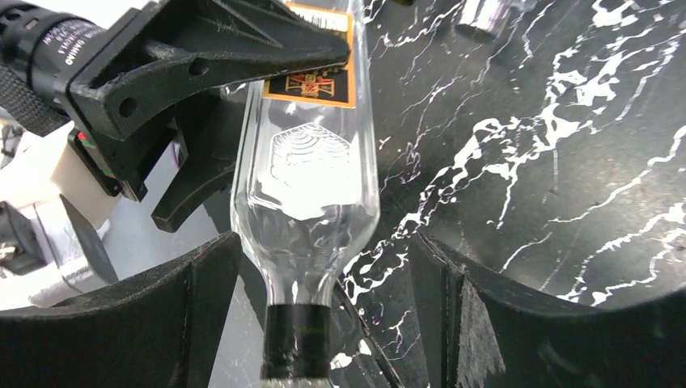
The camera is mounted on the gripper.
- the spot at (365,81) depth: 0.185 meters
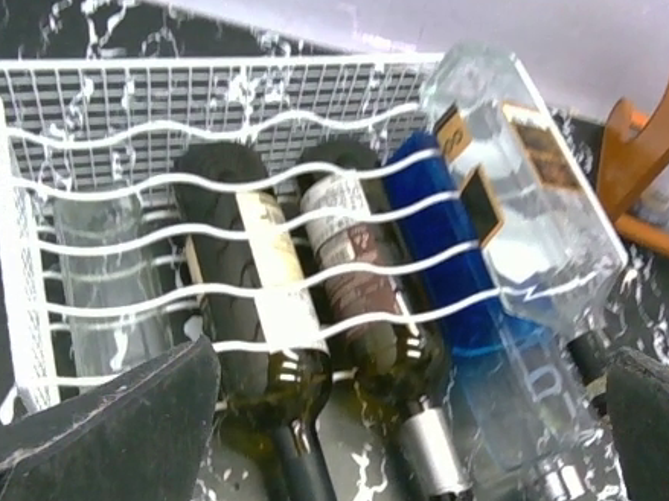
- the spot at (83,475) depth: 0.095 meters
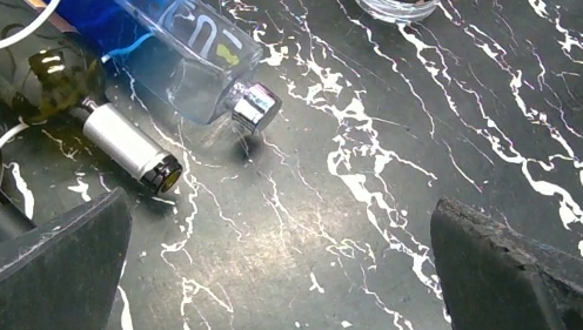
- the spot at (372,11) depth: 0.466 meters
